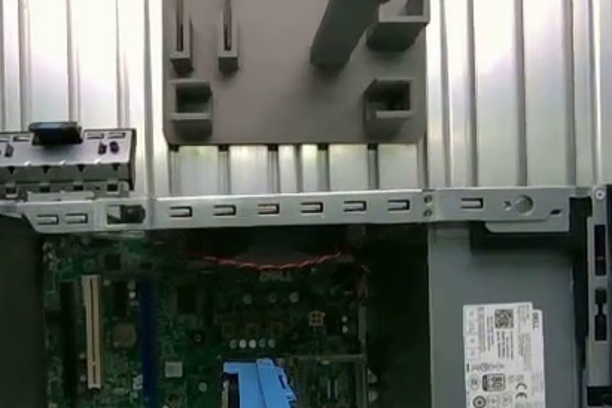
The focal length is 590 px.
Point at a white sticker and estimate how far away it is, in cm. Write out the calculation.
Location: (504, 347)
Endpoints: (464, 377), (543, 374)
Size in the image = sqrt((543 - 464)^2 + (377 - 374)^2) = 79 px
Actual size: about 4.2 cm
Distance from the camera = focal length * actual size / size in the image = 590 * 4.2 / 79 = 31.4 cm
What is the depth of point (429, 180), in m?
0.47
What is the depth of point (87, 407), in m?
0.46
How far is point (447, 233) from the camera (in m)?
0.31
